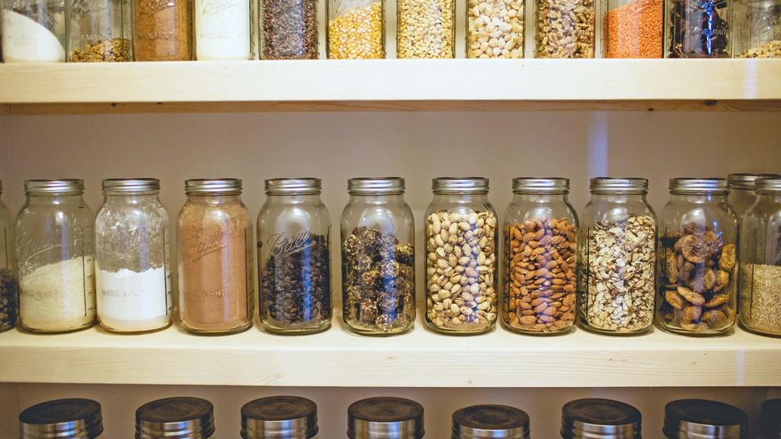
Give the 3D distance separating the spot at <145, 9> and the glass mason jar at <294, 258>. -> approx. 1.4 ft
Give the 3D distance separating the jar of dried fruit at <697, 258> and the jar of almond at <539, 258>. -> approx. 0.8 ft
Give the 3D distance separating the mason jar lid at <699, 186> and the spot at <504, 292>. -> approx. 1.1 ft
